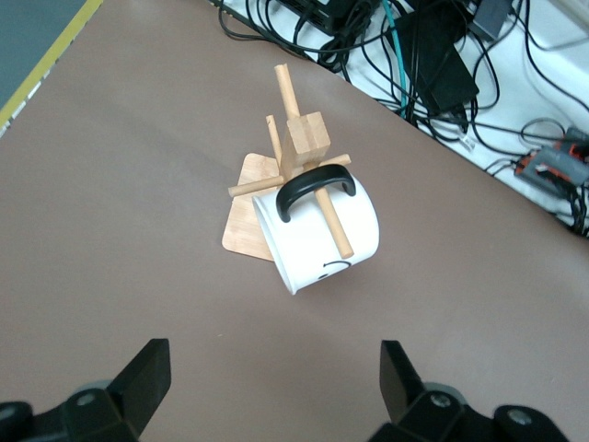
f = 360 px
how far left-right is the dark handle at (311,180) relative to the hand
Use m. Round it. Probably 0.02 meters to the right.
Which way and how far, horizontally and vertically, to line the fingers up with the white cup at (301,244)? Use m. Round it. 0.01 meters to the right and 0.04 meters up to line up with the white cup at (301,244).
How much more forward travel do the fingers need to be level with the dark handle at (311,180)? Use m. Round it. Around 0.10 meters forward.
Given the wrist camera frame, should the end effector be moved up or down to point directly at the dark handle at (311,180)? Go up to aim at the dark handle at (311,180).
